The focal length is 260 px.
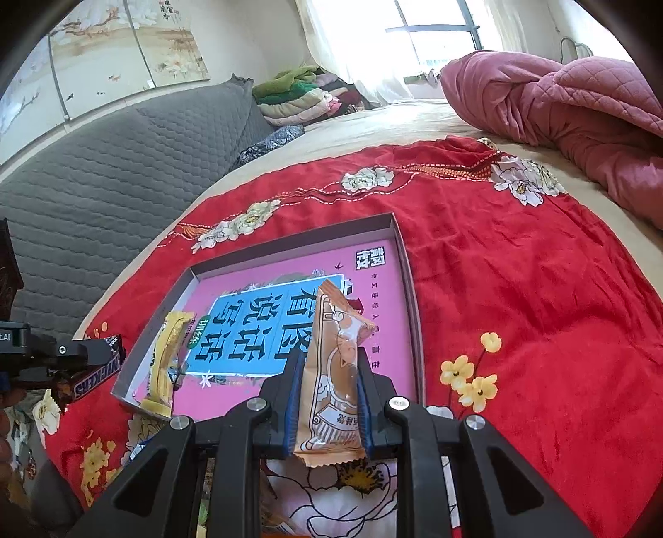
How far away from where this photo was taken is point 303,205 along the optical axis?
403 mm

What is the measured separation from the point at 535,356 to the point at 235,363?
0.795 ft

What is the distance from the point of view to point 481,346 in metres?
0.150

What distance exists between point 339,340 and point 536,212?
0.308 m

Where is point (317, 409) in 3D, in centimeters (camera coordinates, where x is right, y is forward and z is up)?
(-0.4, 9.0, -4.6)

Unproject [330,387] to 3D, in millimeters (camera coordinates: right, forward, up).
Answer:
(1, 91, -37)

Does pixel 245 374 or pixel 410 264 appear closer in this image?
pixel 245 374

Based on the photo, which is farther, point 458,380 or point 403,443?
point 458,380

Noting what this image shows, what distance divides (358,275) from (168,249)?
1.608 ft

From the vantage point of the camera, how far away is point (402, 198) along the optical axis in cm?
33.0

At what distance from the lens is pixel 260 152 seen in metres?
1.089

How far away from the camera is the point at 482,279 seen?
183 mm

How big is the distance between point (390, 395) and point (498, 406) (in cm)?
8.8

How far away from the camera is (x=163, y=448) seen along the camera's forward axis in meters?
0.050

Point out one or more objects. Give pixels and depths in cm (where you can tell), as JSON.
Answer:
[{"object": "quilted grey headboard", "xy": [104, 166]}, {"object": "orange snack packet", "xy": [336, 373], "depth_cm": 9.3}, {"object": "bundled pink quilt", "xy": [580, 108]}]

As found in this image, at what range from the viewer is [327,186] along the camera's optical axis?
1.413ft

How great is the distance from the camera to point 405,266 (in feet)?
0.656

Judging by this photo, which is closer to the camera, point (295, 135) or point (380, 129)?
point (380, 129)
